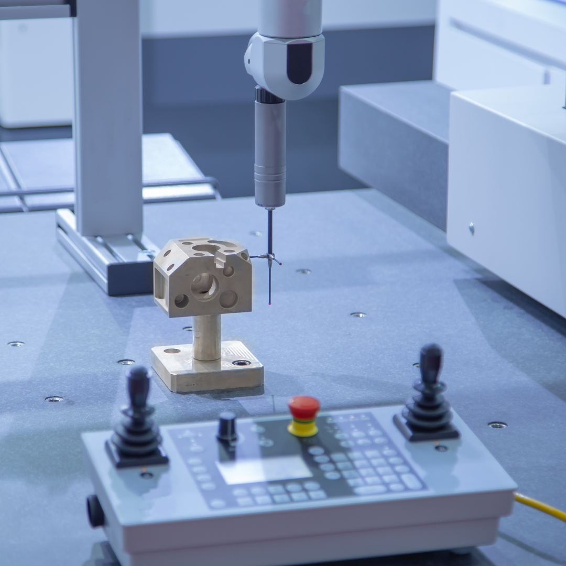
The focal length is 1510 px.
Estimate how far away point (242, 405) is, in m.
1.554
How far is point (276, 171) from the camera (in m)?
1.564
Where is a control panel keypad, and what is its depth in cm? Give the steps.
Location: (318, 455)
Edges: (185, 461), (407, 461)
Span in the image = 407 - 185 = 222 px
Real span: about 18.6 cm
Depth = focal length * real span / span in the image = 1510 * 18.6 / 222 = 126.5 cm
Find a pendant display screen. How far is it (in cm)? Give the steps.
Location: (263, 469)
Edges: (219, 471), (308, 467)
Span in the image = sqrt((308 - 219)^2 + (471 - 467)^2) = 89 px
Real span: about 7.3 cm
Depth = focal length * real span / span in the image = 1510 * 7.3 / 89 = 123.9 cm
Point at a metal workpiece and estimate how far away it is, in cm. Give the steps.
Location: (204, 300)
Edges: (198, 238), (209, 389)
Span in the image = sqrt((209 - 198)^2 + (389 - 238)^2) = 151 px
Real span: about 15.9 cm
Depth = focal length * real span / span in the image = 1510 * 15.9 / 151 = 159.0 cm
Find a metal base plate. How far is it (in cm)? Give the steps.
Location: (206, 372)
Edges: (152, 365), (262, 370)
Span in the image = sqrt((262 - 152)^2 + (370 - 365)^2) = 110 px
Real span: about 11.6 cm
Depth = focal length * real span / span in the image = 1510 * 11.6 / 110 = 159.2 cm
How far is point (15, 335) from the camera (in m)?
1.732
